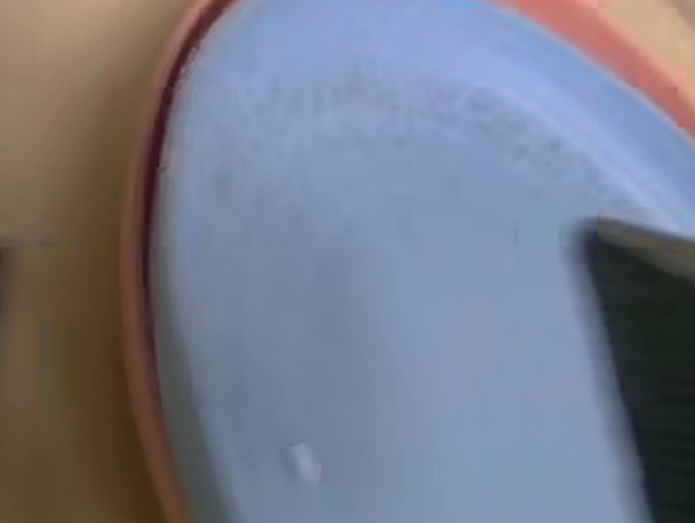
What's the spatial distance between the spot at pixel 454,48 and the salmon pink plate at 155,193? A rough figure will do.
About 112mm.

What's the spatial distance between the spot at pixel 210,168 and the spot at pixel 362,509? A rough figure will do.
About 63mm.

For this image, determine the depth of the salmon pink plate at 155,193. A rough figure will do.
About 146mm.

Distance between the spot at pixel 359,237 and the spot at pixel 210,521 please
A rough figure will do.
About 79mm.

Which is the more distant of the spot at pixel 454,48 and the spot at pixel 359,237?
The spot at pixel 454,48.

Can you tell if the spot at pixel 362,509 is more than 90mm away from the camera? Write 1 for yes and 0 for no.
1

